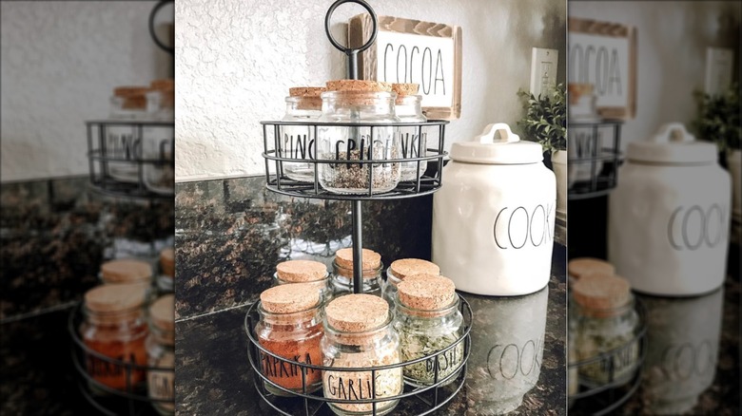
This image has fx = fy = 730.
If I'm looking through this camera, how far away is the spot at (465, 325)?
roughly 692 mm
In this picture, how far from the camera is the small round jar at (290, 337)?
roughly 646 mm
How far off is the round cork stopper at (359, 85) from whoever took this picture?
roughly 609 mm
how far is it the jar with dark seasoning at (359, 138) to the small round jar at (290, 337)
roughly 186 mm
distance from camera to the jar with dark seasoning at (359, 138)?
roughly 617 mm
